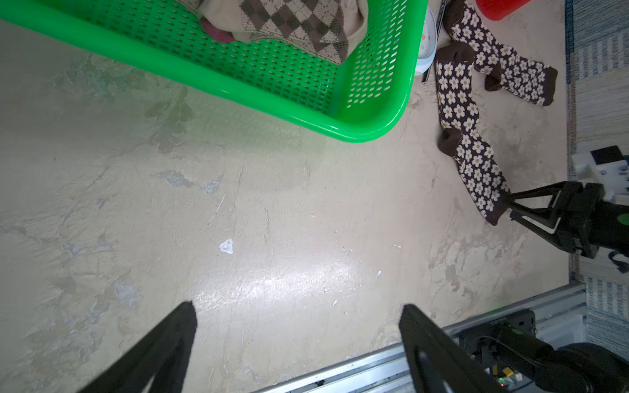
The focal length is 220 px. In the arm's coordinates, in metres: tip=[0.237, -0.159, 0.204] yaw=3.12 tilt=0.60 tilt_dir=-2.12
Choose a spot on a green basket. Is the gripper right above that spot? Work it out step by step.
Green basket: at (348, 100)
Where the gripper would land: (255, 240)
Error right in the image ~ 0.116 m
Error up in the image ~ 0.172 m
Image right, in the arm's axes = (cos(yaw), sin(yaw)) = (cos(3.12), sin(3.12)) = (-1.000, 0.022)
Image up, in the arm's axes = (-sin(yaw), cos(yaw)) = (-0.022, -1.000)
Move = error right * image right + error up * image up = 0.116 * (-1.000, 0.022) + 0.172 * (-0.022, -1.000) = (-0.120, -0.169) m
New position = tip + move = (0.237, -0.159) + (-0.120, -0.169) = (0.117, -0.328) m
Length of the move = sqrt((-0.120)**2 + (-0.169)**2) = 0.207 m
Lined up (within 0.02 m)? 0.207 >= 0.02, so no
